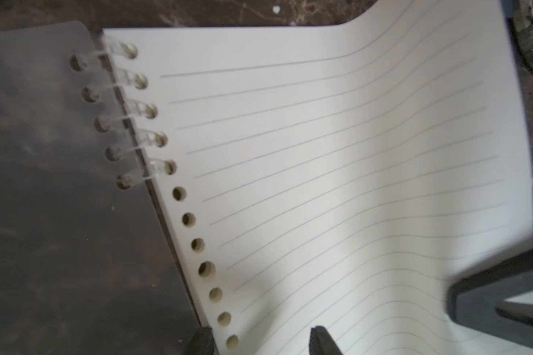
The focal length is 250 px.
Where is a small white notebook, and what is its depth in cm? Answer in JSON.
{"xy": [346, 150], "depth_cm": 12.5}
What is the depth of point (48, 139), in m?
0.080
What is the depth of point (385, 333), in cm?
13.9
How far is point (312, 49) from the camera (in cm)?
12.5
